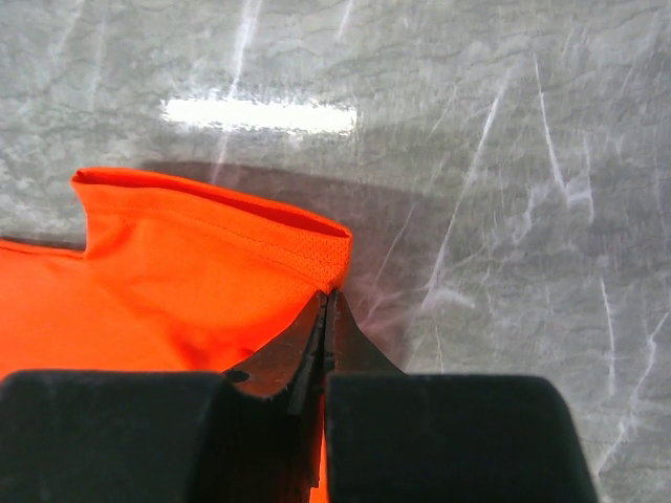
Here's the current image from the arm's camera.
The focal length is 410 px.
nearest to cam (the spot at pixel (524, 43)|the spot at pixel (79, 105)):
the spot at pixel (524, 43)
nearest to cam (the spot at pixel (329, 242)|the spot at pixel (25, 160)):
the spot at pixel (329, 242)
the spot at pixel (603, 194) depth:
16 cm
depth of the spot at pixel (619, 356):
18 cm
